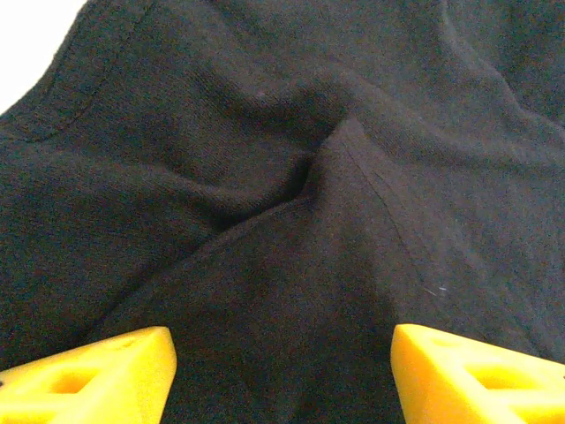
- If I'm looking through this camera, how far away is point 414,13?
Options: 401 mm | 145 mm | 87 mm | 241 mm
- 145 mm
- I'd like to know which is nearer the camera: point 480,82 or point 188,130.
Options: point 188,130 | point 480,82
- point 188,130
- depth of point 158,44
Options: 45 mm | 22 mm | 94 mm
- 94 mm
